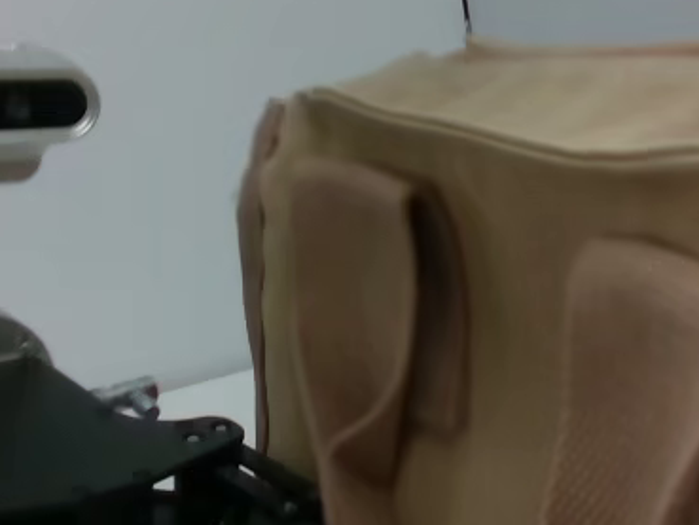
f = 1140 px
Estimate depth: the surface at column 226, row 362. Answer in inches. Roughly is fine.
Approximately 35in.

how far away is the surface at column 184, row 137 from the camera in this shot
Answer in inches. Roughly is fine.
Close to 34in.

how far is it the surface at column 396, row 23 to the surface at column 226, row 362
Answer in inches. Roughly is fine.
Straight line: 12in.

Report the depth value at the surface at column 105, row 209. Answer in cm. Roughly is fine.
The camera is 84cm from the surface at column 105, row 209.

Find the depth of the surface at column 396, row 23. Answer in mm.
915mm.

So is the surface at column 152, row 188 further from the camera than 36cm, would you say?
Yes

